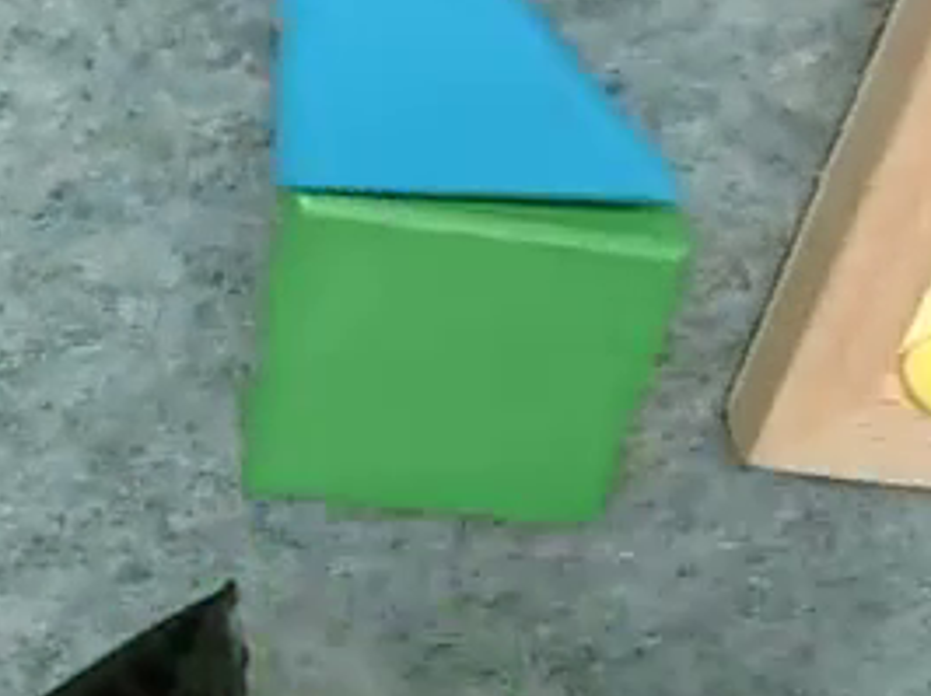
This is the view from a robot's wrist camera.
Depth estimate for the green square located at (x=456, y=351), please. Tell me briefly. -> The green square located at (x=456, y=351) sits 140 millimetres from the camera.
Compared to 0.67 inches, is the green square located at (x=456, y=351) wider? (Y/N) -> Y.
